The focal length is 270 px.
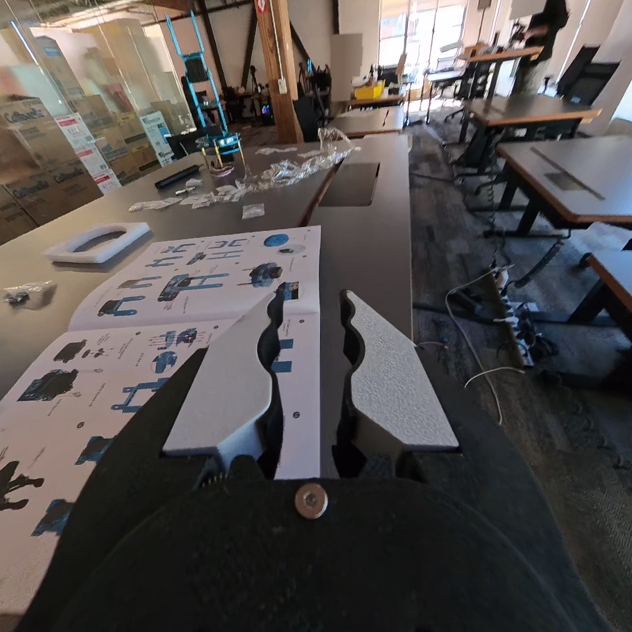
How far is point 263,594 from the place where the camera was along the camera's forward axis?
4.0 cm

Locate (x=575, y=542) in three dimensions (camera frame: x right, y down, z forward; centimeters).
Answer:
(85.6, 74.9, 87.6)

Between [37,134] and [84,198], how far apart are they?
1.702 ft

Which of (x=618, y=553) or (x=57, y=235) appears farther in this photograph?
(x=618, y=553)

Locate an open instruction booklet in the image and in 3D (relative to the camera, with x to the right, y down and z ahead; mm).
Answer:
(191, 301), at (-139, -17, 298)

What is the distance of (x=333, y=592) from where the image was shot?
0.040 metres

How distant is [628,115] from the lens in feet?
10.913

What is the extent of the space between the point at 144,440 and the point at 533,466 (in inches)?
56.66

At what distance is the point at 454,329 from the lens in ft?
5.208

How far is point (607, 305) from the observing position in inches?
35.47

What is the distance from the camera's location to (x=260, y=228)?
17.40 inches

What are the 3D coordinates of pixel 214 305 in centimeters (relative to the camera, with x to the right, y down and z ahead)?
(-11.1, -1.2, 28.9)

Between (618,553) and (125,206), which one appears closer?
(125,206)

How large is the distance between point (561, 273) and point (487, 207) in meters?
1.090

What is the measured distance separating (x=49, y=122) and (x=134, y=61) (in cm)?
137.7

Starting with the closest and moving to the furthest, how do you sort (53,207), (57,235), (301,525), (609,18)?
1. (301,525)
2. (57,235)
3. (53,207)
4. (609,18)

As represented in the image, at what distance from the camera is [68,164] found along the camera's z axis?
7.858 feet

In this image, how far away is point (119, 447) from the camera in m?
0.063
